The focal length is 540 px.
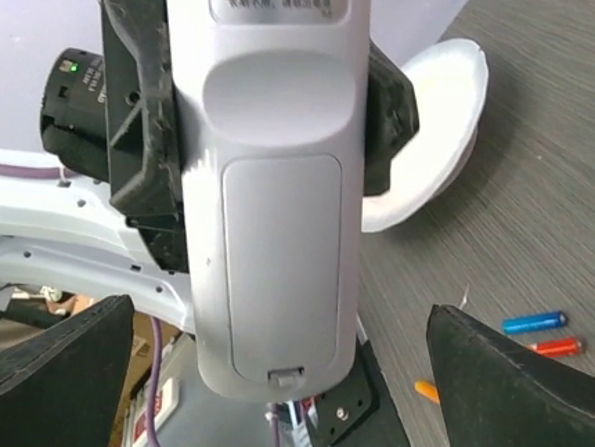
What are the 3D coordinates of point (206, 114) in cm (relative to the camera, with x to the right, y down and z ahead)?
(-1.9, -2.3, 11.6)

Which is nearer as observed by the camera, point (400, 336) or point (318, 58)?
point (318, 58)

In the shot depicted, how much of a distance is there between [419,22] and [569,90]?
0.290m

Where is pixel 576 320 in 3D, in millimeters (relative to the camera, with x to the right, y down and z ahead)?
(175, 61, 338)

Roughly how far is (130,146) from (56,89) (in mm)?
108

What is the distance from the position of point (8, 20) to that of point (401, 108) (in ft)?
2.039

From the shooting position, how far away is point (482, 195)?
46.0cm

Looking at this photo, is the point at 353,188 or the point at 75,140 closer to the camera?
the point at 353,188

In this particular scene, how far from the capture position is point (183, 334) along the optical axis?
923 millimetres

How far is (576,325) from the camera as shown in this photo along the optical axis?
336mm

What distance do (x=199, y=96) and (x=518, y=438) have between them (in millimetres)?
89

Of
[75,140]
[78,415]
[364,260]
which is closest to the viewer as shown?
[78,415]

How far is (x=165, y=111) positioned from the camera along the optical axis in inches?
4.54

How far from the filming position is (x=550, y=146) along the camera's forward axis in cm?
42.1

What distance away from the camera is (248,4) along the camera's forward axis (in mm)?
108

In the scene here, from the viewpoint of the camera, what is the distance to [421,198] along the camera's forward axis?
0.470 m

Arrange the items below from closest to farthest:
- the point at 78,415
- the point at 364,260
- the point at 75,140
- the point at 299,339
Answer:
the point at 78,415 < the point at 299,339 < the point at 75,140 < the point at 364,260

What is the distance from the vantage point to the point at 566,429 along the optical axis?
2.94 inches

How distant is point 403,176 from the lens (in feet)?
1.813

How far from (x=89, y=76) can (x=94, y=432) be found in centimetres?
19.4

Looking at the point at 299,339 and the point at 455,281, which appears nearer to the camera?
the point at 299,339

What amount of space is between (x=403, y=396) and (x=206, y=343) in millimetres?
330

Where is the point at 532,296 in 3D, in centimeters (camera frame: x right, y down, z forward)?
(16.2, 5.1, 37.4)
